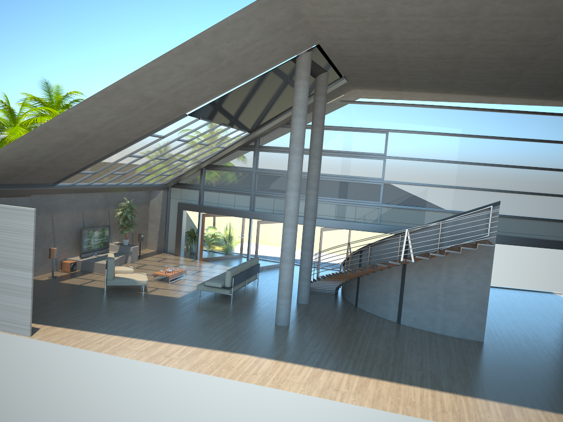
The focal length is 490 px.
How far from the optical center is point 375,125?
17.9m

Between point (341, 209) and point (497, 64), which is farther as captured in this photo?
point (341, 209)

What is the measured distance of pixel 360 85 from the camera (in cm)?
1705

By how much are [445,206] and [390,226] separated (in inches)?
82.8

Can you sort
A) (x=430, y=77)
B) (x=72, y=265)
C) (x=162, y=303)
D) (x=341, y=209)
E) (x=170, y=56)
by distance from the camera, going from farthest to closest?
(x=341, y=209)
(x=72, y=265)
(x=430, y=77)
(x=162, y=303)
(x=170, y=56)

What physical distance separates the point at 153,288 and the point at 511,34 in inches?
463

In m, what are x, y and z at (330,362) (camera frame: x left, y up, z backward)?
(-1.03, -3.22, -10.31)

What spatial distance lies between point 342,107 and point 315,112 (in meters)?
4.08

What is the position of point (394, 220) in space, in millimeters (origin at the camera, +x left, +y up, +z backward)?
(-4162, -354, -17959)

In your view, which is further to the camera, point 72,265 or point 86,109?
point 72,265

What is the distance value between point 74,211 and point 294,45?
1012 centimetres

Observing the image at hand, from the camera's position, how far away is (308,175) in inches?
573

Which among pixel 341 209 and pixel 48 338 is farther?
pixel 341 209

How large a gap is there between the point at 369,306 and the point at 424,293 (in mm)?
1911

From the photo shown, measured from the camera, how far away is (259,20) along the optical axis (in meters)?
9.35

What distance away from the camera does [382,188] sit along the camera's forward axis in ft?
58.9

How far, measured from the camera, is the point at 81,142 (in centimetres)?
1181

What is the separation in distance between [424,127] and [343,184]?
11.6 feet

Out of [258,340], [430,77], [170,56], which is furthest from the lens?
[430,77]

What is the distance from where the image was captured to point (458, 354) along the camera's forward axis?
1147 centimetres

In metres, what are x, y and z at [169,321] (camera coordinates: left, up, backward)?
(2.81, -2.75, -12.18)

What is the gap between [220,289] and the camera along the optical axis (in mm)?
14419

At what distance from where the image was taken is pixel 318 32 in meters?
11.0
